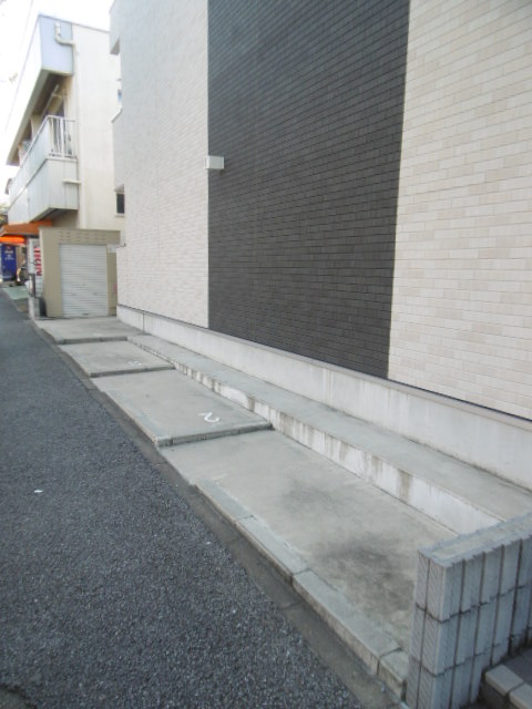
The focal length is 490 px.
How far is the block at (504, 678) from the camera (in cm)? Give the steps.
Opposite edges: (490, 669), (514, 689)
Actual size ≈ 11.2 cm
Apparent size = √((514 - 490)² + (689 - 669)²) = 31 px
Distance from the camera = focal length × actual size / apparent size = 490 × 11.2 / 31 = 177.0 cm
